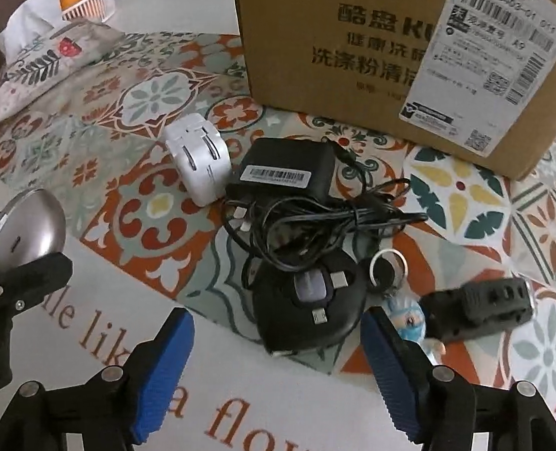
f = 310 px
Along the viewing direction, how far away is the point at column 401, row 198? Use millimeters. 190 mm
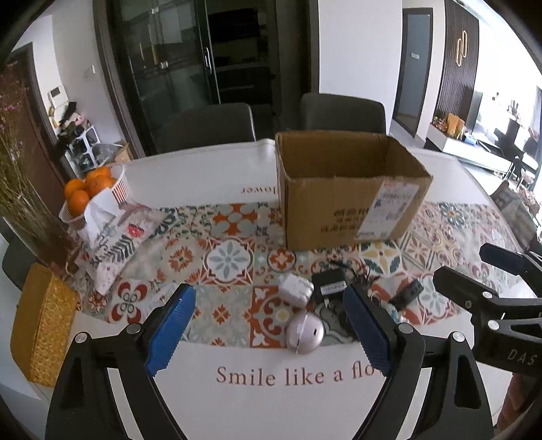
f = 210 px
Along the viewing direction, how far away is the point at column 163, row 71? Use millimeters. 1130 mm
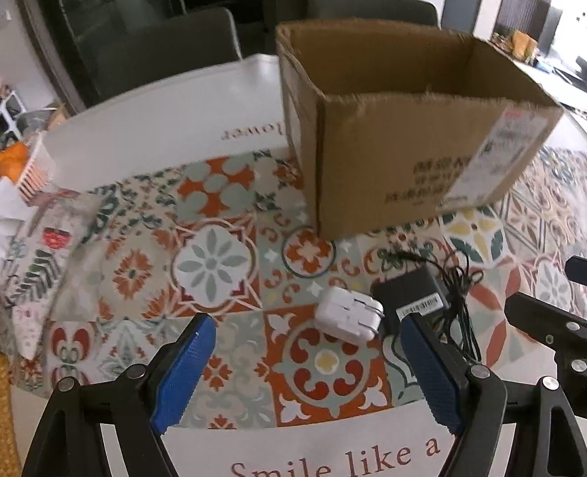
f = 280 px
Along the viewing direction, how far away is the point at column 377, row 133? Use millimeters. 145 mm
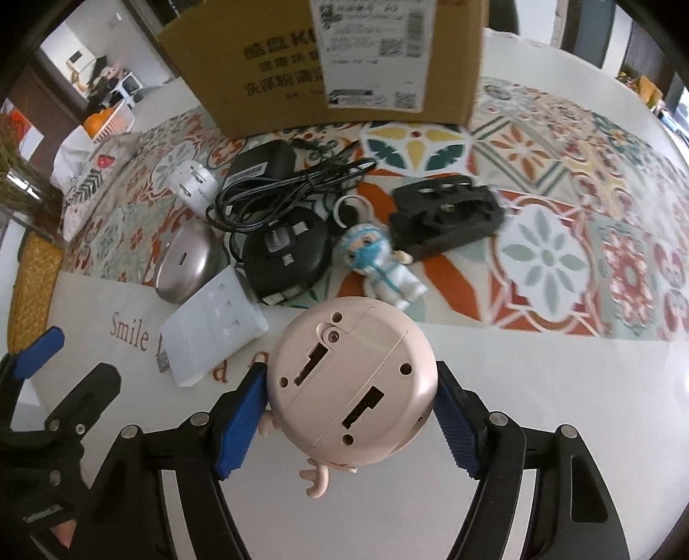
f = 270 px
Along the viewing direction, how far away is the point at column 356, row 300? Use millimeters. 108 mm
